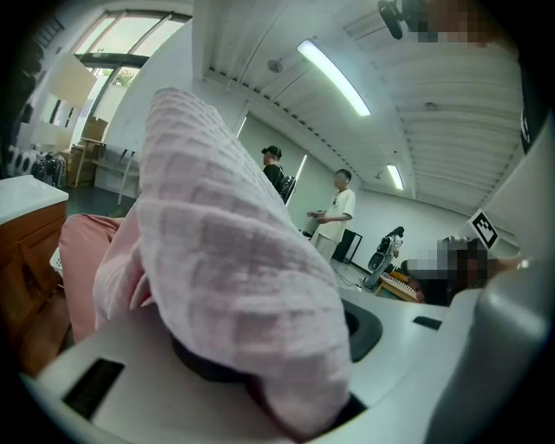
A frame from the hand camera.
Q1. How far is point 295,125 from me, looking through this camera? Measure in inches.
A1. 104.9 in

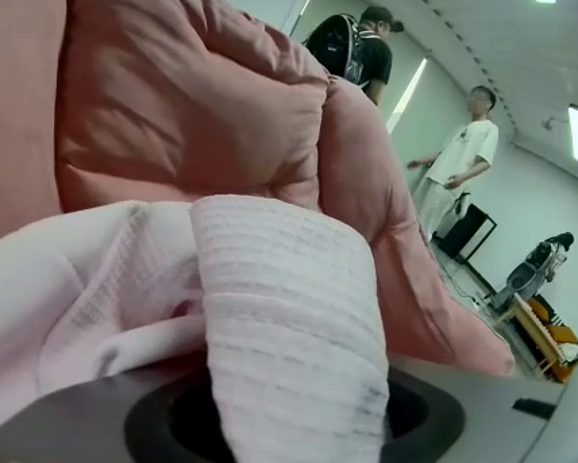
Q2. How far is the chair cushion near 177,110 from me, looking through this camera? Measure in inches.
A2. 5.7 in

